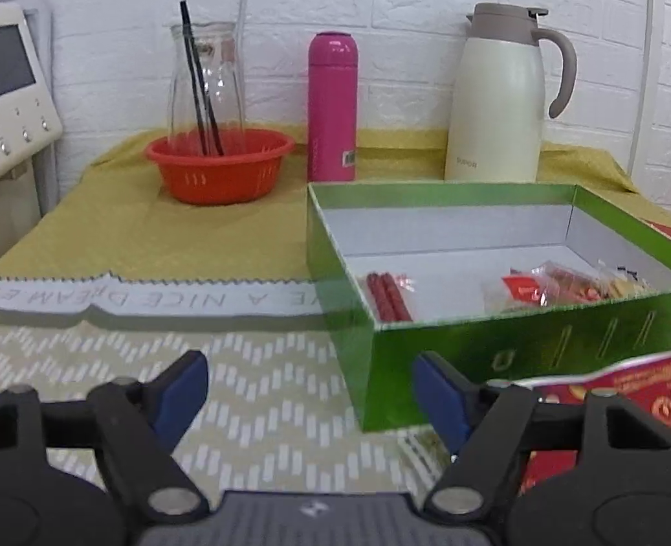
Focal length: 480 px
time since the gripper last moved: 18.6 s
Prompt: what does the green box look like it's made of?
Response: it looks like it's made of printed cardboard.

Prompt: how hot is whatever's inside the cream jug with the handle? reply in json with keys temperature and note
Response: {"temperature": null, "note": "can't tell from the photo, the contents and their temperature aren't visible"}

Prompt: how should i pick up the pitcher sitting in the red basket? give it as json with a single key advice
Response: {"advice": "grip it gently but firmly around the body, lift it straight up, and keep the dark sticks inside from tipping it or falling out"}

Prompt: How far back from the lens is the worktop at column 252, row 388?
Response: 274 millimeters

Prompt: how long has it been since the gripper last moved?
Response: 18.6 s

Prompt: what is distance of the surface at column 416, row 409 to the camera
Response: 243 millimeters

